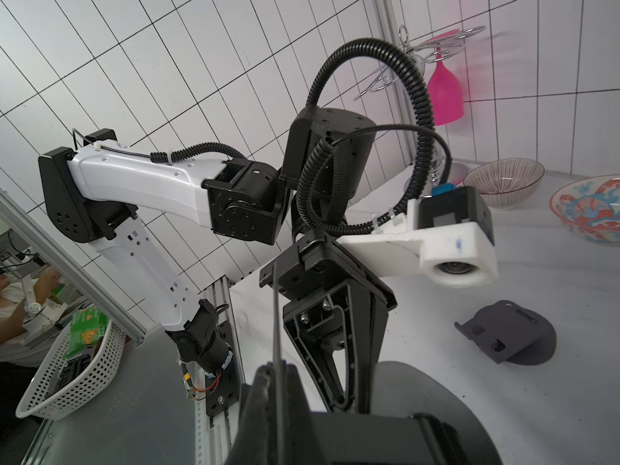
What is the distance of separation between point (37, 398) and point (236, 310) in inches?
19.75

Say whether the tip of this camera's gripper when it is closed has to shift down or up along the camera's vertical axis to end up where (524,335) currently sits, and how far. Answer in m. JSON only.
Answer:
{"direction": "down", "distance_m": 0.069}

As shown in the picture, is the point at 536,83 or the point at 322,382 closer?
the point at 322,382

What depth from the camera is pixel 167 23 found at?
53.0 cm

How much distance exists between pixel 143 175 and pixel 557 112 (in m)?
0.707

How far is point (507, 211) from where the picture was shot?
55.4 centimetres

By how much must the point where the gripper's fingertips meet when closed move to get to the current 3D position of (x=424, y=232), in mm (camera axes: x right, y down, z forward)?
(78, -51, 69)

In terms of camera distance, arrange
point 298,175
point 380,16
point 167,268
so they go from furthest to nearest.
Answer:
point 380,16
point 167,268
point 298,175

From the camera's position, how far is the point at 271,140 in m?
0.711

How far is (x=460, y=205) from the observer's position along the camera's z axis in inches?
6.28

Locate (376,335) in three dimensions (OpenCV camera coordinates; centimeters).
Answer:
(4.3, 6.4, 18.2)

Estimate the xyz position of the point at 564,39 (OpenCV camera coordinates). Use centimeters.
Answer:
(40.8, -29.3, 48.3)

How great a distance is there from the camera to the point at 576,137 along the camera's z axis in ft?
1.784

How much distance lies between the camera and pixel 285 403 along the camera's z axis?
0.074 meters

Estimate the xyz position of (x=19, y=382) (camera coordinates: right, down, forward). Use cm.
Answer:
(-129.3, 62.5, 99.2)

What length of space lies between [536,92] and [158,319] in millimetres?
795

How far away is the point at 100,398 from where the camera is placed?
58.1cm

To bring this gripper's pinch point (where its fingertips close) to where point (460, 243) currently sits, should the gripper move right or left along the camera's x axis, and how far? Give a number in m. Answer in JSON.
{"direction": "right", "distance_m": 0.090}

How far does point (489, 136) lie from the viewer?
67.7 cm

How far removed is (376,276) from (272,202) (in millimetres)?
119

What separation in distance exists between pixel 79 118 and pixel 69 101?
0.108ft

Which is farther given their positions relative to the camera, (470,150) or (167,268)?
(470,150)

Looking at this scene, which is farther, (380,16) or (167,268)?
(380,16)

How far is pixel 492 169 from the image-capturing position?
58.2cm

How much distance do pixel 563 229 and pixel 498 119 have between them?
0.278m

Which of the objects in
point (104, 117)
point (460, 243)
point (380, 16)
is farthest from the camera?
point (380, 16)

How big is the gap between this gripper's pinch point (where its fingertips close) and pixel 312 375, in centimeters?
8.8
